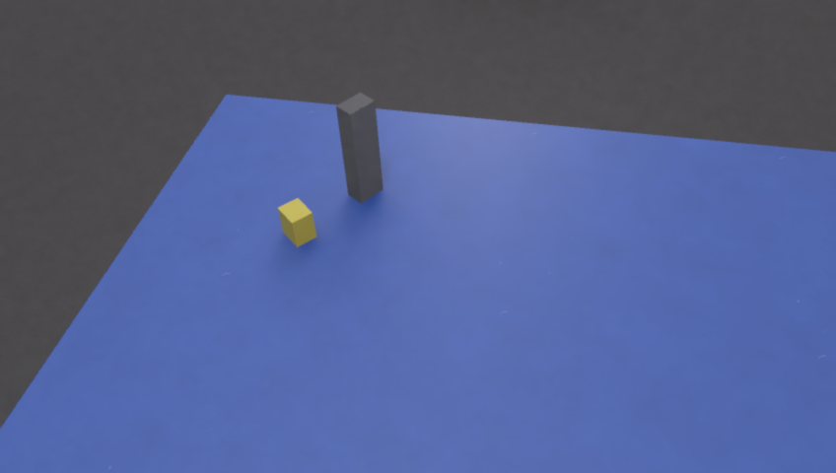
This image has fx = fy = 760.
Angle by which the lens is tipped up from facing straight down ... 45 deg
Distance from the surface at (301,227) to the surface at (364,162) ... 116 millimeters
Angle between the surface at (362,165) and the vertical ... 0 deg
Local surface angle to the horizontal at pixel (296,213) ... 1 deg
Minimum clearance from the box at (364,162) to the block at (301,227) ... 75 millimeters
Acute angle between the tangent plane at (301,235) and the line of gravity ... 0 deg
